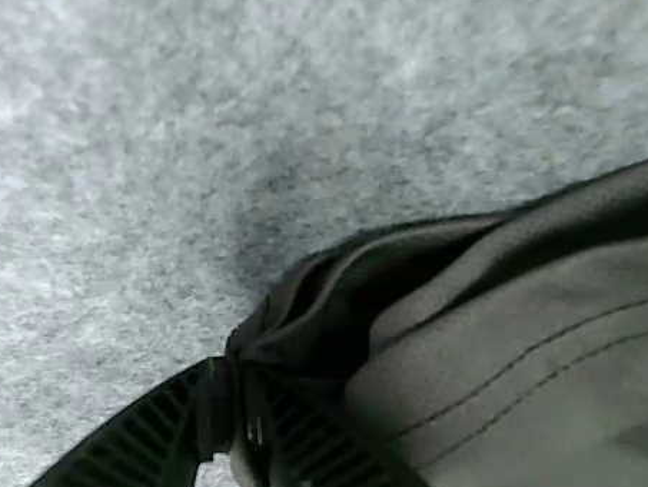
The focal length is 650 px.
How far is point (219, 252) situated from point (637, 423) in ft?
0.30

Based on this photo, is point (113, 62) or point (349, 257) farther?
point (349, 257)

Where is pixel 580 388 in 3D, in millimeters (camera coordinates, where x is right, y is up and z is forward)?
(49, -28, 129)

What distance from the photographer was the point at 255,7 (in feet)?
0.29

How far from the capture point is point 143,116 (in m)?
0.10

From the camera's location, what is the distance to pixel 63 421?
0.503 feet

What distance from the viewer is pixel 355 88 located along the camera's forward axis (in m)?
0.10

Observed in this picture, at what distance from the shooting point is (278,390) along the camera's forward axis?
0.12 m

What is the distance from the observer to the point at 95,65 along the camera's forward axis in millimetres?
90

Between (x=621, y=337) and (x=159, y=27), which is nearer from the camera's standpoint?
(x=159, y=27)

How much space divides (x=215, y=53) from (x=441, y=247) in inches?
2.06

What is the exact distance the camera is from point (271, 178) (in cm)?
10.9

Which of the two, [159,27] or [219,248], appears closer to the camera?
[159,27]

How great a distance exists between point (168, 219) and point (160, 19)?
36mm

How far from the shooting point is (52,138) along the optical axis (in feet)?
0.32

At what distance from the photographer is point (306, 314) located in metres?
0.12

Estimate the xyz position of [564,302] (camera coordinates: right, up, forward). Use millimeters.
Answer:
(42, -11, 119)

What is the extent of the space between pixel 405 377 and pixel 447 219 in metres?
0.03

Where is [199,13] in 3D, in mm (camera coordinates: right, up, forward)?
(-17, 31, 88)

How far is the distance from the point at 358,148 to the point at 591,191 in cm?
4.0
